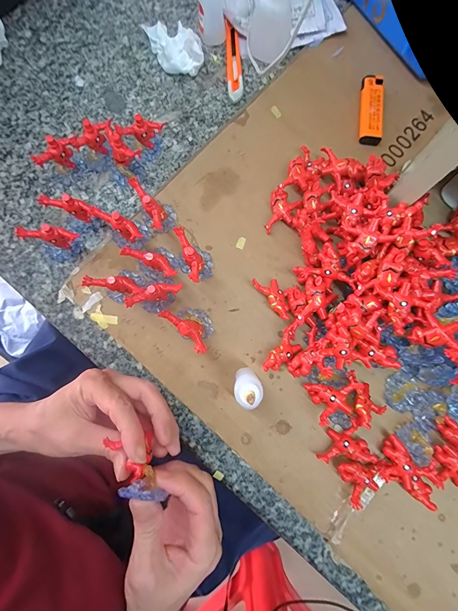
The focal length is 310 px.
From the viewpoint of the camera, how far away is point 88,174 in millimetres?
338

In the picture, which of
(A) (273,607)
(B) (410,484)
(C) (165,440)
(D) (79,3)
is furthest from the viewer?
(A) (273,607)

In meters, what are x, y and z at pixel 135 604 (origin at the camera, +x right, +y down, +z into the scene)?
(-0.064, 0.206, 0.210)

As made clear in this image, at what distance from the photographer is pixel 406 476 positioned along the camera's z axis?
26.6cm

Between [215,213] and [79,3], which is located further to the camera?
[79,3]

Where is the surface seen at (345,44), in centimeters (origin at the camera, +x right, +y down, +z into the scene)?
(14.0, -31.4, 36.8)

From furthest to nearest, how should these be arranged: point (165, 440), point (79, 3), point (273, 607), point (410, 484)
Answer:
point (273, 607) → point (79, 3) → point (410, 484) → point (165, 440)

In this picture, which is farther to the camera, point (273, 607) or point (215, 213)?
point (273, 607)

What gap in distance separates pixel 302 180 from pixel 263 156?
5.8 cm

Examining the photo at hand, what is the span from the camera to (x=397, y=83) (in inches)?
14.13

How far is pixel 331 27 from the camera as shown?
367mm

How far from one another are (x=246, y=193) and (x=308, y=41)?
0.216 meters

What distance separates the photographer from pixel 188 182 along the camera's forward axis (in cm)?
32.9

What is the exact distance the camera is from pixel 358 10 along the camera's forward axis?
373mm

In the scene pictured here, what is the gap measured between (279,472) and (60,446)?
0.187 meters

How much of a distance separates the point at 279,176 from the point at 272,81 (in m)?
0.124

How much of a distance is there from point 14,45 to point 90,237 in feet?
0.871

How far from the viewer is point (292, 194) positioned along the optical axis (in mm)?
324

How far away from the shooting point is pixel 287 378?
0.973 ft

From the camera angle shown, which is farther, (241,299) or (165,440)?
(241,299)

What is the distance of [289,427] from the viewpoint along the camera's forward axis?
11.36 inches

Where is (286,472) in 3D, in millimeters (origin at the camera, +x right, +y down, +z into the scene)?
(53, 154, 282)

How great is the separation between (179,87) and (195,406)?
0.362 meters
